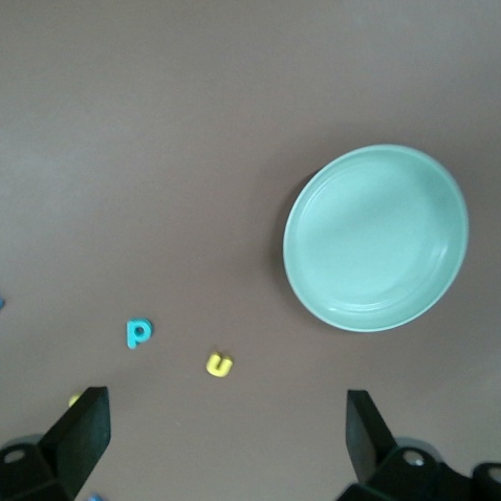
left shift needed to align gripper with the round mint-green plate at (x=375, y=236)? nope
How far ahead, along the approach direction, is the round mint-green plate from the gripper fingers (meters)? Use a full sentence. The axial distance from the jaws to the round mint-green plate is 0.282m.
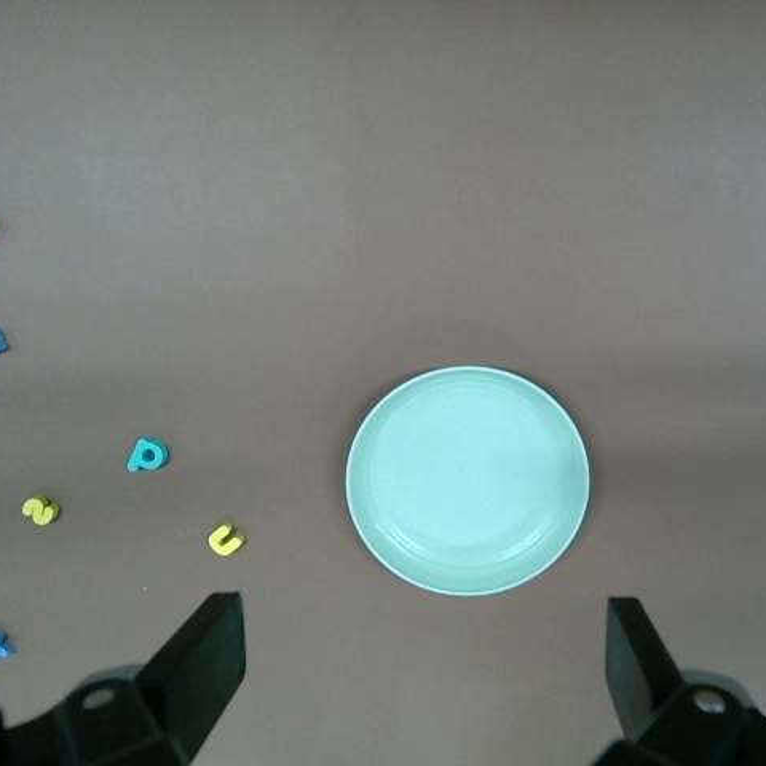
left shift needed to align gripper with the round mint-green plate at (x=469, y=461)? nope
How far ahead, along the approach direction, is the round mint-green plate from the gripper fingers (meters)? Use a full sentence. The axial distance from the jaws to the round mint-green plate is 0.353m.
